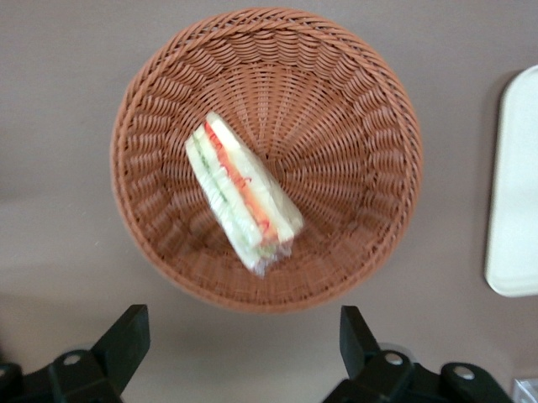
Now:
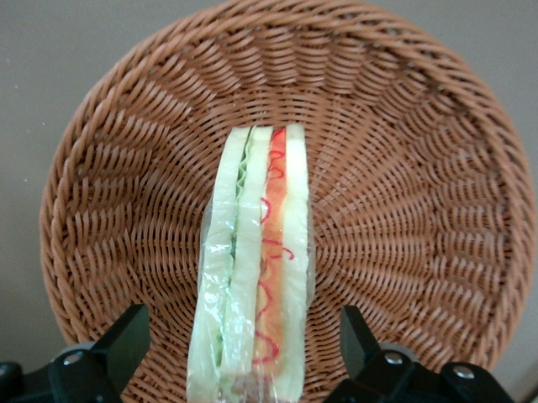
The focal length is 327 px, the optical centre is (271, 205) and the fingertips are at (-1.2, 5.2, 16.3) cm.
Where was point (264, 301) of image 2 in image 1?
[252, 209]
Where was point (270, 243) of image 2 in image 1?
[237, 181]
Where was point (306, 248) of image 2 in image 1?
[254, 170]
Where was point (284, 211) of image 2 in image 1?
[233, 162]
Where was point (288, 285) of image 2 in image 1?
[257, 193]
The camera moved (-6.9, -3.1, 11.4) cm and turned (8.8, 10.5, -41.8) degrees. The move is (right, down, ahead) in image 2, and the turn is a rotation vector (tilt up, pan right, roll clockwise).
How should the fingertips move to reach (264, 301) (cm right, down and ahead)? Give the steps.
Match in image 1: (252, 209)
Lens distortion: small
Corrected for the turn = (252, 209) rotated by (-8.8, -10.5, 41.8) degrees = (180, 220)
Shift in x = 180 - 264 = -84 px
Pixels from centre = 180 - 271 = -91 px
Depth = (focal length * move right - pixels from centre * move ahead) / shift = (327 * (-6.9) - (-91) * 11.4) / (-84) = (-2256.3 - (-1037.4)) / (-84) = -1218.9 / (-84) = 14.5 cm
Right of the camera = (x - centre x) * depth / focal length = (264 - 271) * 14.5 / 327 = -0.3 cm
Down from the camera = (y - centre y) * depth / focal length = (301 - 205) * 14.5 / 327 = 4.3 cm
From the fingertips = (right, down, depth) - fingertips = (-0.3, 4.3, 14.5) - (-1.2, 5.2, 16.3) = (0.9, -0.9, -1.8) cm
Between the fingers? maybe
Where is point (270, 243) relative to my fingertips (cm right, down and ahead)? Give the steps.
Match in image 1: (237, 181)
Lens distortion: small
Corrected for the turn = (237, 181) rotated by (-8.8, -10.5, 41.8) degrees = (188, 189)
Shift in x = 188 - 270 = -82 px
Pixels from centre = 188 - 271 = -83 px
Depth = (focal length * move right - pixels from centre * move ahead) / shift = (327 * (-6.9) - (-83) * 11.4) / (-82) = (-2256.3 - (-946.2)) / (-82) = -1310.1 / (-82) = 16.0 cm
Right of the camera = (x - centre x) * depth / focal length = (270 - 271) * 16.0 / 327 = 0.0 cm
Down from the camera = (y - centre y) * depth / focal length = (243 - 205) * 16.0 / 327 = 1.9 cm
From the fingertips = (right, down, depth) - fingertips = (0.0, 1.9, 16.0) - (-1.2, 5.2, 16.3) = (1.2, -3.3, -0.3) cm
Between the fingers? no
